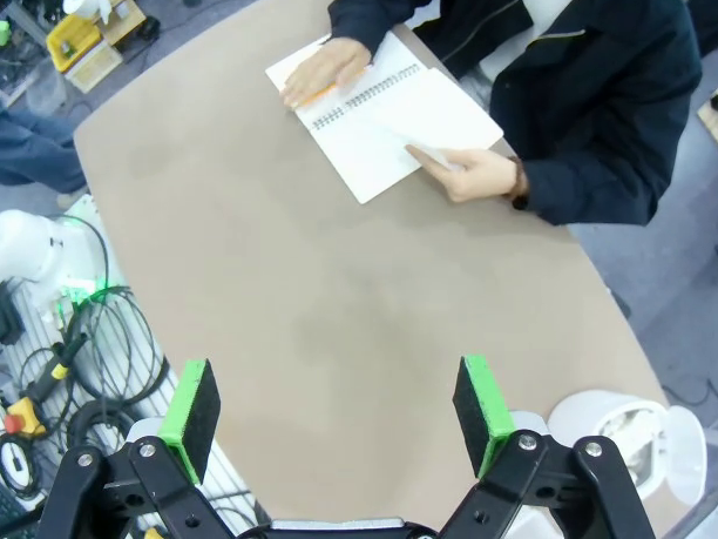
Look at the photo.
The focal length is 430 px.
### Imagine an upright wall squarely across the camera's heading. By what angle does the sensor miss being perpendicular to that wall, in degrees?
8

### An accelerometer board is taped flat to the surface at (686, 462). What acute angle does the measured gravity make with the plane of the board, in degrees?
14

